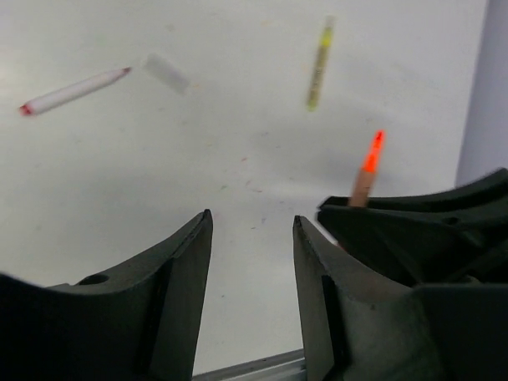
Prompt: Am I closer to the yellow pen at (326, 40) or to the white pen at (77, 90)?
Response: white pen

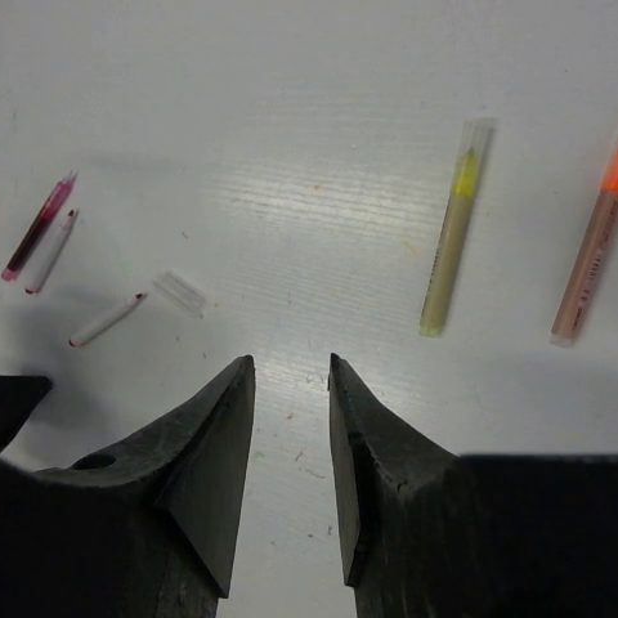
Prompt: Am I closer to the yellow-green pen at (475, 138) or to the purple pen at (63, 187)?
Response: yellow-green pen

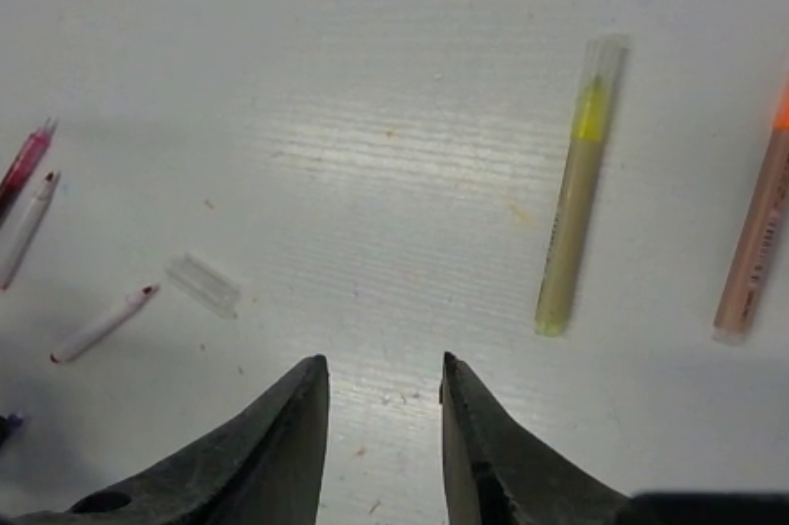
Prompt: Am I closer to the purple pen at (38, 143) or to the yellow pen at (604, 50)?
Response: yellow pen

